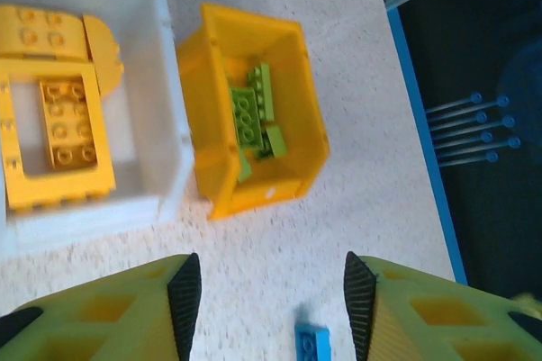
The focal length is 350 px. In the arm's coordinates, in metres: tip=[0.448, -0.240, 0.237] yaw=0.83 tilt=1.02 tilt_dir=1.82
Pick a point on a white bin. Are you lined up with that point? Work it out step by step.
White bin: at (160, 118)
Going straight down, the gripper lands at: (71, 262)
Gap right in the image ≈ 0.032 m
Gap up in the image ≈ 0.105 m
Image right, in the arm's axes = (cos(yaw), sin(yaw)) = (cos(0.83), sin(0.83)) = (0.675, 0.738)
Image up, in the arm's axes = (-sin(yaw), cos(yaw)) = (-0.738, 0.675)
Move = gap right × image right + gap up × image up = 0.032 × (0.675, 0.738) + 0.105 × (-0.738, 0.675) = (-0.056, 0.094) m
New position = tip + move = (0.448, -0.240) + (-0.056, 0.094) = (0.392, -0.146) m
Length of the move = √((-0.056)² + 0.094²) = 0.109 m
Lined up (within 0.02 m)? 0.109 ≥ 0.02, so no
